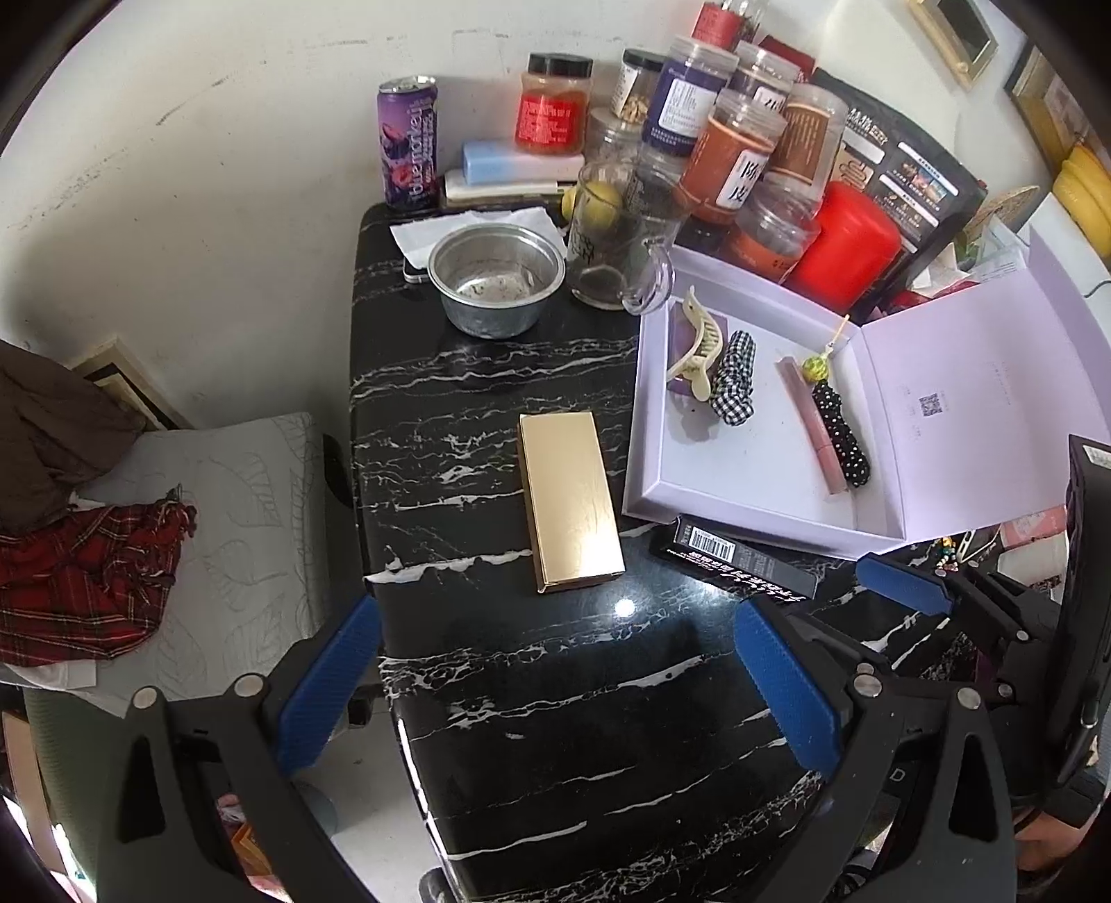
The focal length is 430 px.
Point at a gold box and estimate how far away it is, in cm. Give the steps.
Location: (570, 501)
Endpoints: (551, 413), (583, 586)
Apparent span = √((583 - 551)² + (586 - 413)²) = 176 px
Physical span ≈ 10.1 cm
Depth = focal length × physical span / apparent span = 430 × 10.1 / 176 = 24.7 cm
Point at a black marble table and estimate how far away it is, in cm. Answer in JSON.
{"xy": [528, 709], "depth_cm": 22.0}
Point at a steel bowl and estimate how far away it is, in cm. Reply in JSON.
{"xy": [497, 278], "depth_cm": 32.9}
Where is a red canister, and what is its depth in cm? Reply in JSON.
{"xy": [844, 247], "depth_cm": 29.7}
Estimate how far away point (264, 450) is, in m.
0.527
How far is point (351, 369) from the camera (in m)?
0.291
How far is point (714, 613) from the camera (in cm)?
25.9
